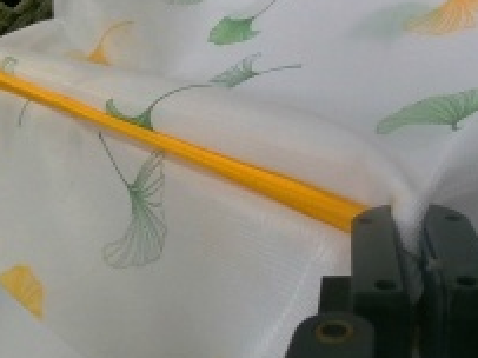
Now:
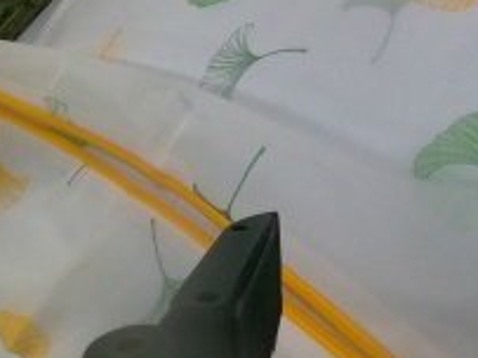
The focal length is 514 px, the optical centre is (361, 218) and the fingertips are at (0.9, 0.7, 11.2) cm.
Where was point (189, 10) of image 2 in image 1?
[208, 47]
